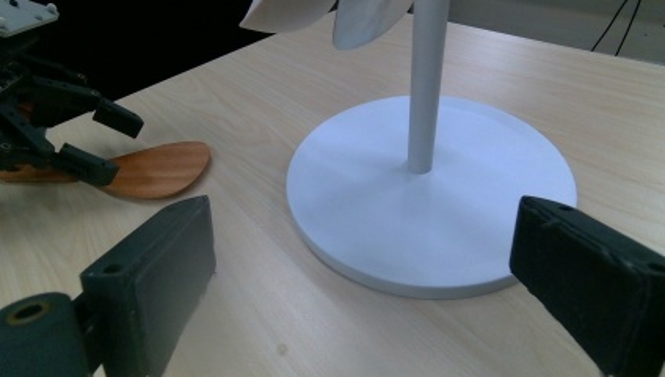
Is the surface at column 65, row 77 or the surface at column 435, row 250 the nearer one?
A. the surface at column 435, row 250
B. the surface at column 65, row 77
A. the surface at column 435, row 250
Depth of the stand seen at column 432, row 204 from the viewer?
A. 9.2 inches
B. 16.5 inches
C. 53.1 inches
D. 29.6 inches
A. 9.2 inches
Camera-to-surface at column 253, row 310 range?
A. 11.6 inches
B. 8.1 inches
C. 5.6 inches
B. 8.1 inches
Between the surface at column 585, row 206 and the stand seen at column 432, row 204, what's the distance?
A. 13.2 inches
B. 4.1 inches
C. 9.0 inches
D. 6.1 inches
B. 4.1 inches
